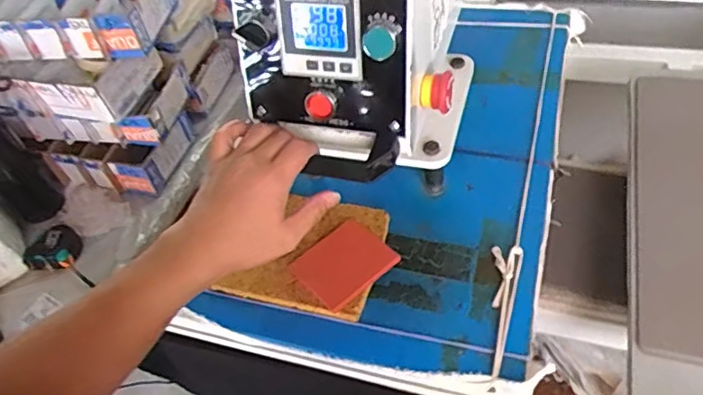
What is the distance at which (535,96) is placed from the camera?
0.770 metres

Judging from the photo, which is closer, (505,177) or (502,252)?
(502,252)

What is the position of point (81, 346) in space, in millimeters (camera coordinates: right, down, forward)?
(-212, 117, 440)

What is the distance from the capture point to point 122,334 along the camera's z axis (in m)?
0.446

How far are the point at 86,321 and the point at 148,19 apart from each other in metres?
0.614

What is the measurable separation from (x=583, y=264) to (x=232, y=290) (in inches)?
20.20

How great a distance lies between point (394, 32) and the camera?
0.458m

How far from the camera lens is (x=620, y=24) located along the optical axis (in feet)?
3.838

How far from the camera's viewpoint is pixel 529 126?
0.735 metres

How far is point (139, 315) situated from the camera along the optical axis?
1.469 feet

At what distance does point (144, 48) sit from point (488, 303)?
0.684 metres

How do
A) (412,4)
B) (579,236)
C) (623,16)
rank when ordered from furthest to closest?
(623,16)
(579,236)
(412,4)

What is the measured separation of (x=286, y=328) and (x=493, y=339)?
0.211 m

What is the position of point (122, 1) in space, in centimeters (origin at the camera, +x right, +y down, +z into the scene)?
(-37.9, -32.4, 92.7)

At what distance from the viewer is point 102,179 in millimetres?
1073

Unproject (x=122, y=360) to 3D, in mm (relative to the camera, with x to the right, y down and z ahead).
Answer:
(-185, 131, 451)

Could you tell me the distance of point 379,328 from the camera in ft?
1.870

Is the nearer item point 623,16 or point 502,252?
point 502,252

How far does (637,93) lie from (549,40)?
0.174 metres

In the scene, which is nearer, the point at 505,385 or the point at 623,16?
the point at 505,385

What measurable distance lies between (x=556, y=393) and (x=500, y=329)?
112.5cm

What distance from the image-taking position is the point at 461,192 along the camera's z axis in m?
0.677

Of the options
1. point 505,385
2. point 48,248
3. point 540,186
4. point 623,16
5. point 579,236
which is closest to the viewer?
point 505,385
